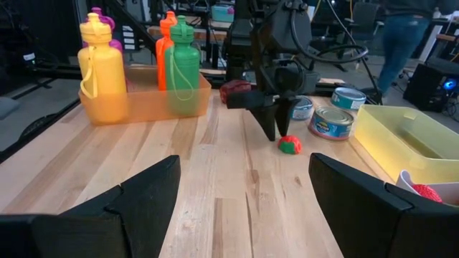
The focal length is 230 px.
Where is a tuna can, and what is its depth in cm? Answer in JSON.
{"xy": [302, 113], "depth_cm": 53.7}
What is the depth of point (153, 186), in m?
0.076
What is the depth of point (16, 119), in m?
2.064
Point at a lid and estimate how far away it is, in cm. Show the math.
Pixel: (182, 31)
Endpoints: (182, 16), (182, 42)
Size in the image = 42 − 16 = 26 px
Physical size ≈ 5.3 cm
Depth = focal length × physical size ÷ size in the image = 230 × 5.3 ÷ 26 = 46.9 cm
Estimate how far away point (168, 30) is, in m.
0.497
